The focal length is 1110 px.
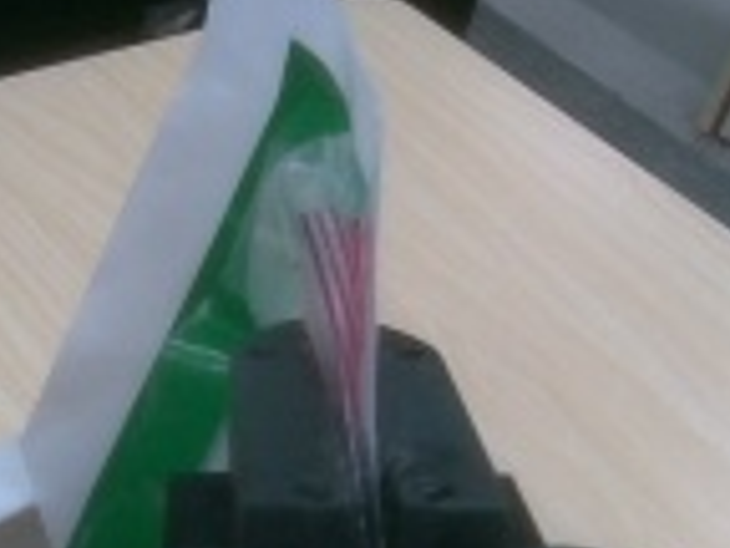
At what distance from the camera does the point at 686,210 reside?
1.781ft

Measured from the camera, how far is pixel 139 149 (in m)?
0.49

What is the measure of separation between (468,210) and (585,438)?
133 mm

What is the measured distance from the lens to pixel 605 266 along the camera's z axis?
0.49m

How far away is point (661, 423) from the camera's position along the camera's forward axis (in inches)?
16.88

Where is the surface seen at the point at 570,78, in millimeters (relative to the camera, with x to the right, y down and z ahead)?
(361, -349, 2079)

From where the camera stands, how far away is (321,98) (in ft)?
0.39

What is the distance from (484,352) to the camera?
437mm

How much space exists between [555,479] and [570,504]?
0.036ft

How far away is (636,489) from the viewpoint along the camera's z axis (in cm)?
40.0

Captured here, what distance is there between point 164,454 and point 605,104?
1.98 metres

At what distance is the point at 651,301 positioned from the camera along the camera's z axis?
48.3 centimetres

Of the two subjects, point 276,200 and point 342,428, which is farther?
point 276,200

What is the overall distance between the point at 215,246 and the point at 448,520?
5.6 centimetres

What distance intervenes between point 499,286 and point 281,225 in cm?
35.5

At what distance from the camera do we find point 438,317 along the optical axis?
44.8 cm

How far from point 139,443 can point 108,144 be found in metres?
0.38

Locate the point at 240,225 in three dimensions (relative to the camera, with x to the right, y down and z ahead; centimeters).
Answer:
(-1.4, -0.5, 12.5)

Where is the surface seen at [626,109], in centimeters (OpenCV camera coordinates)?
(44.9, -28.6, 203.2)
